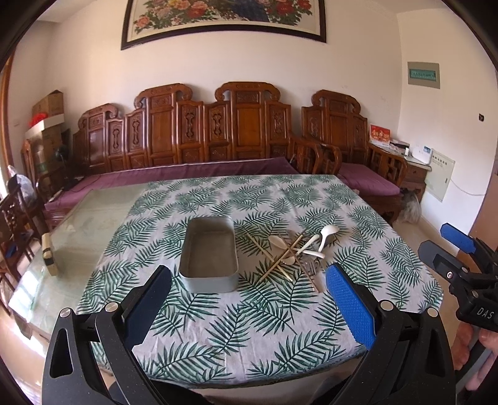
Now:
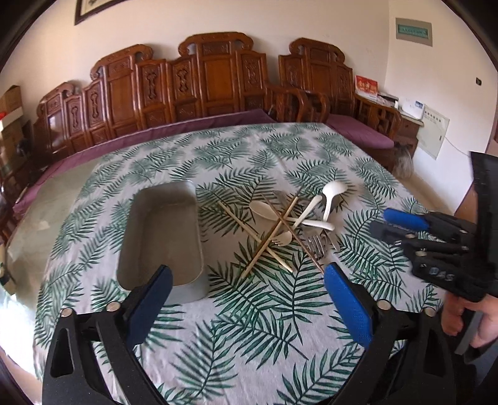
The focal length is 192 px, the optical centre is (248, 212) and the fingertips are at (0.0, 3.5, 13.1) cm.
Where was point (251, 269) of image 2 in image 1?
[265, 277]
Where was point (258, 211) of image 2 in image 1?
[274, 242]
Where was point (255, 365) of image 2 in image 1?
[262, 333]
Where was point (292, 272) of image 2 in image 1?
[292, 281]
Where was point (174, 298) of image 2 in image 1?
[213, 289]
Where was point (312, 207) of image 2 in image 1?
[311, 242]
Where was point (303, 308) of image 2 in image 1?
[297, 303]
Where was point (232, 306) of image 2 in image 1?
[252, 297]
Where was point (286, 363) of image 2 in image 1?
[282, 334]
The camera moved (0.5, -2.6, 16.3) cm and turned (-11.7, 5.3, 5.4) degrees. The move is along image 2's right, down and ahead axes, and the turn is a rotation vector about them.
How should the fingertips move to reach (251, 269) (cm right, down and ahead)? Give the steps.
Match in image 1: (265, 277)
Lens distortion: too large to triangulate
Estimated depth ≈ 26.9 cm
Right of the camera ≈ 0.4 cm
Down from the camera ≈ 8.3 cm
Offset = (right, down, depth) - fingertips = (0.4, 8.3, 26.9) - (0.0, 3.5, 13.1) = (0.4, 4.8, 13.8) cm
Would closing now pinch that exact spot? no
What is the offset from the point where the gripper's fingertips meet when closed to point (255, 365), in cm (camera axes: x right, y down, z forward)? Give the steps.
Match in image 1: (262, 333)
Lens distortion: too large to triangulate
Estimated depth ≈ 17.0 cm
Right of the camera ≈ 0.7 cm
Down from the camera ≈ 17.8 cm
Offset = (right, down, depth) - fingertips = (0.7, 17.8, 17.0) - (0.0, 3.5, 13.1) = (0.7, 14.3, 3.9) cm
Would closing now pinch that exact spot? no
